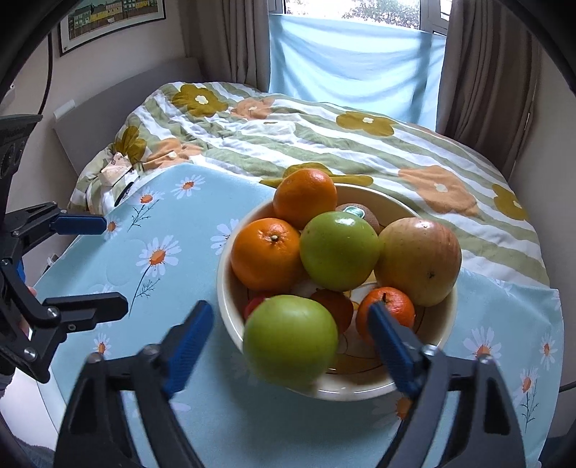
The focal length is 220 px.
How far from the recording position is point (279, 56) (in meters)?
1.06

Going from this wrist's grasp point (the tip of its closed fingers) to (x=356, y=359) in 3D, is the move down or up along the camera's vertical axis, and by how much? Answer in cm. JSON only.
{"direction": "down", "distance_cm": 4.8}

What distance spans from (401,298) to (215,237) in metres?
0.19

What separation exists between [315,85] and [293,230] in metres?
1.43

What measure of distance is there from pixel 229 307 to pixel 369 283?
117 millimetres

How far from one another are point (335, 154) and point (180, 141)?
2.169ft

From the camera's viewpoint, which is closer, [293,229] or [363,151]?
[293,229]

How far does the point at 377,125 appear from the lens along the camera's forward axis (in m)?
0.78

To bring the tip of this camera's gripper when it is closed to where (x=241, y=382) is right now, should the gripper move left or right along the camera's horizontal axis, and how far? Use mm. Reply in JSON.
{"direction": "left", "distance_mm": 37}

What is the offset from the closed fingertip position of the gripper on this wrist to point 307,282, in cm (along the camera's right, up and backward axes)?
(1.3, 0.8, -4.0)

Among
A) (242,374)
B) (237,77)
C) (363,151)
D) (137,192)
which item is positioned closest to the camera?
(242,374)

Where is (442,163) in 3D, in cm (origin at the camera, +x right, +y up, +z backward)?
(57.2, 30.6, -63.5)

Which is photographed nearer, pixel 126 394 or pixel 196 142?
pixel 126 394

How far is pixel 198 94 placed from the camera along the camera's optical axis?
914mm

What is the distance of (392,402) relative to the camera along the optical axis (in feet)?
0.41

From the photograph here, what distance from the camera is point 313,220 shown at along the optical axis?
14.6 centimetres

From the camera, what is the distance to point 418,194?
515mm

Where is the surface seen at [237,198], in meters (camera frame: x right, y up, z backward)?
(-0.064, 0.061, -0.272)

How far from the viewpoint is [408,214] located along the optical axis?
0.647ft

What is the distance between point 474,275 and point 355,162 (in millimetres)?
535

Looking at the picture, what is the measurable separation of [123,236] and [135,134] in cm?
84.2

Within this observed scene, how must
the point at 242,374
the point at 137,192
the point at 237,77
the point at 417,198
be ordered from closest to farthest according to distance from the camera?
the point at 242,374 < the point at 137,192 < the point at 417,198 < the point at 237,77

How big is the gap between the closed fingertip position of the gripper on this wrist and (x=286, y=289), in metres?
0.03

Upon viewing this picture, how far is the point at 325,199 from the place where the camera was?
0.17 metres

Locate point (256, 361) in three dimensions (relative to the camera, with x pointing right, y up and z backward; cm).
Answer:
(-1.6, -5.9, -10.1)

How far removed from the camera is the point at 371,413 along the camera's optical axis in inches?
4.76

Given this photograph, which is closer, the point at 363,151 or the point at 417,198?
the point at 417,198
